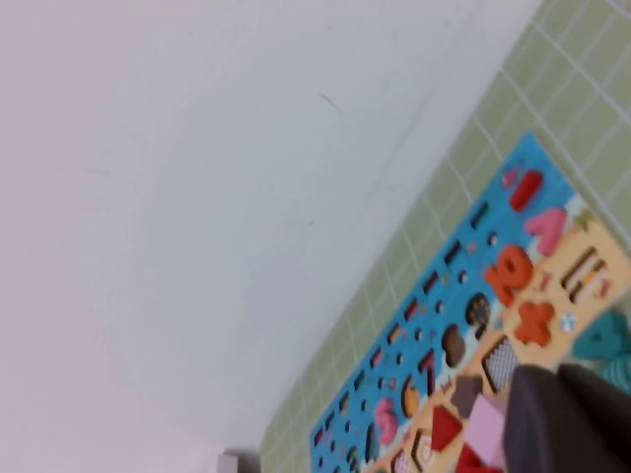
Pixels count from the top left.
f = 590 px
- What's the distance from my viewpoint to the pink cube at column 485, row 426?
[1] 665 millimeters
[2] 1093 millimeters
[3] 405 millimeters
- 3
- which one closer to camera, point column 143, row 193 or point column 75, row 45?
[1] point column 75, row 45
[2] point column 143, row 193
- 1
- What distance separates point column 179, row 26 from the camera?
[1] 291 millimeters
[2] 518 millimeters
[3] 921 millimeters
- 2
